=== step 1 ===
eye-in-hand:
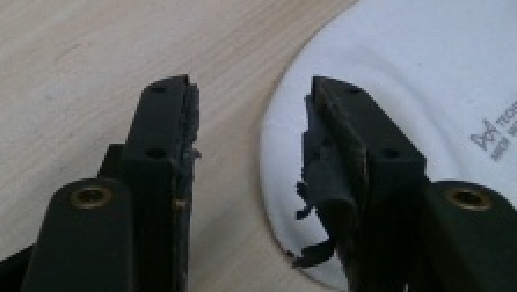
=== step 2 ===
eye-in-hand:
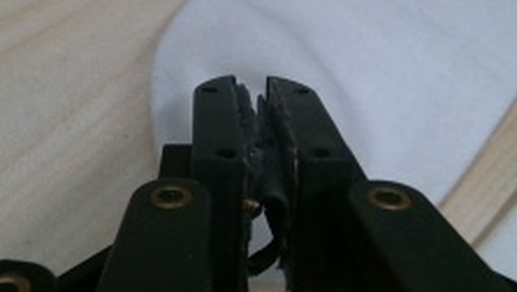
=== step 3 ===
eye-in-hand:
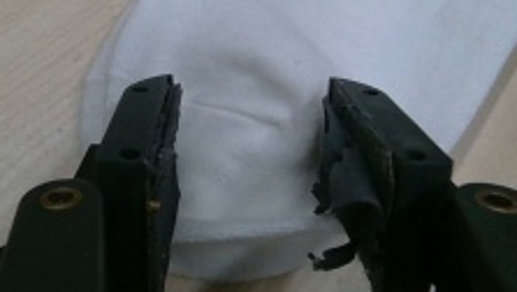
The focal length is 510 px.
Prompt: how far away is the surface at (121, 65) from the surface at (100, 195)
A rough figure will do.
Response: 4 cm

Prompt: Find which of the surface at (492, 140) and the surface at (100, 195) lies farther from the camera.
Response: the surface at (492, 140)

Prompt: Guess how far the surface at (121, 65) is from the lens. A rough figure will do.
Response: 10 cm

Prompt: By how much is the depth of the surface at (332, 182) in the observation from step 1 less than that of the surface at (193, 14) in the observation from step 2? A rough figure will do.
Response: 5 cm

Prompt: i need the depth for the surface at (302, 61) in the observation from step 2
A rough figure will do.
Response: 13 cm

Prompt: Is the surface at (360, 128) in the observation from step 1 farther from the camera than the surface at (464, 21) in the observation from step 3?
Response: no

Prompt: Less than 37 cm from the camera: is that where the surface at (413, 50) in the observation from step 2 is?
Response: yes

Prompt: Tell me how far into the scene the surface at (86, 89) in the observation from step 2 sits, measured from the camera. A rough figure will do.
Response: 12 cm

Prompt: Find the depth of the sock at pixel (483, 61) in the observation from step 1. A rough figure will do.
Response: 18 cm

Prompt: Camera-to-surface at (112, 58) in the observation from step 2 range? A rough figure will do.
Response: 13 cm

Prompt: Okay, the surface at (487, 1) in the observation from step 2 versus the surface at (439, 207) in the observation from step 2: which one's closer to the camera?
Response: the surface at (439, 207) in the observation from step 2

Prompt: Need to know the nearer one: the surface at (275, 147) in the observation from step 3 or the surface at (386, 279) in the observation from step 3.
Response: the surface at (386, 279) in the observation from step 3

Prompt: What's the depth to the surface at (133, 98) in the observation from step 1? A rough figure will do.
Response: 14 cm

